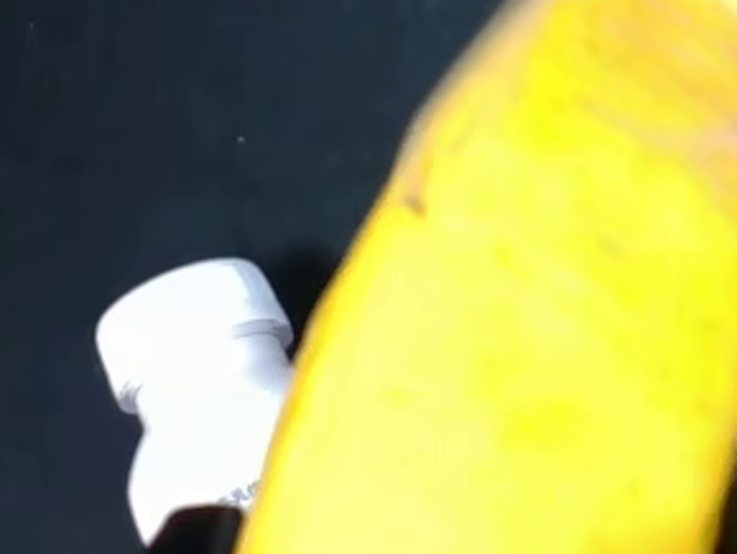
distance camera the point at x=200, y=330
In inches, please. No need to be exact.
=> 12 in.
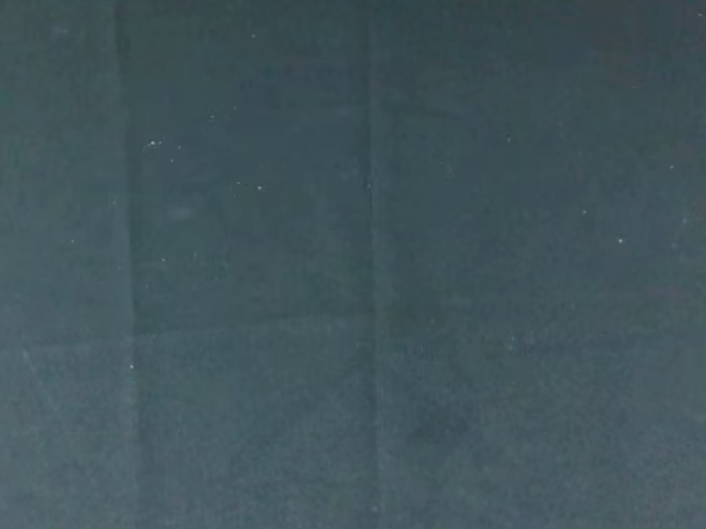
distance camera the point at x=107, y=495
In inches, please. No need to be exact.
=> 14 in.
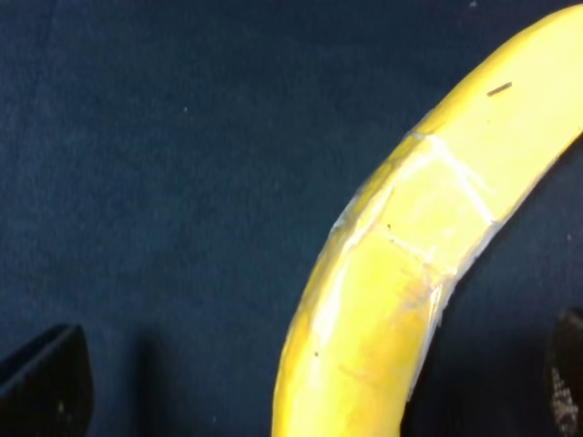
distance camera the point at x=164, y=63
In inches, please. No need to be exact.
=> 6 in.
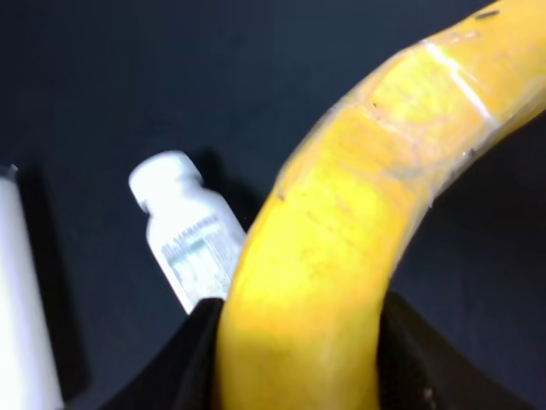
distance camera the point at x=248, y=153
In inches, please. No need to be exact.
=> 13 in.
